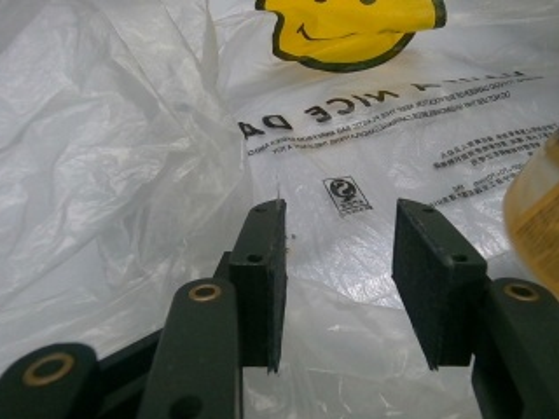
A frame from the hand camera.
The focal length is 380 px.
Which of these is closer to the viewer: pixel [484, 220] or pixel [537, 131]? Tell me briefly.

Should be pixel [484, 220].

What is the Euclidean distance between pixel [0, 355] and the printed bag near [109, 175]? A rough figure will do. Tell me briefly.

approx 8 cm

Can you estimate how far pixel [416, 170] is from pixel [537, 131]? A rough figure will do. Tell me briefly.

Roughly 7 cm.

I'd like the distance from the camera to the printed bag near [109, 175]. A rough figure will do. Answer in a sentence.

It's about 18 cm away.

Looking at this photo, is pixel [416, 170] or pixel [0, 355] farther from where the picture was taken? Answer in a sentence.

The farther one is pixel [416, 170].

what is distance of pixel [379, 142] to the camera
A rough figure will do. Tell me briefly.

Around 19 cm.

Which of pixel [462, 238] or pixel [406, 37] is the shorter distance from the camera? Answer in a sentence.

It's pixel [462, 238].

